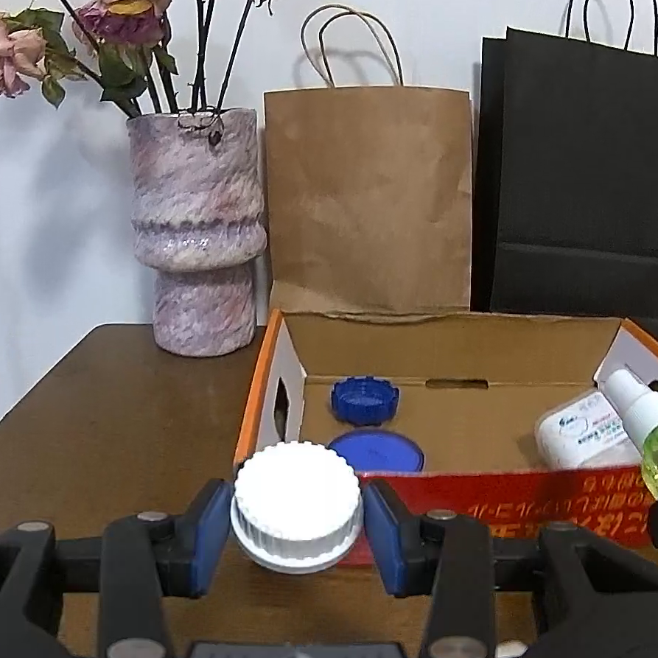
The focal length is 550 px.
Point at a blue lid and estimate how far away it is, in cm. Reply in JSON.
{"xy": [365, 401], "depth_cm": 42.5}
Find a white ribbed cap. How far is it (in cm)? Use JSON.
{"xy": [295, 495], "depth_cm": 15.0}
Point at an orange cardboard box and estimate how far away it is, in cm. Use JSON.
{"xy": [476, 379], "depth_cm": 49.1}
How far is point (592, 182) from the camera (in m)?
0.44
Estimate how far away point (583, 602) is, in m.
0.07
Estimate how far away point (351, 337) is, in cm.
47.9
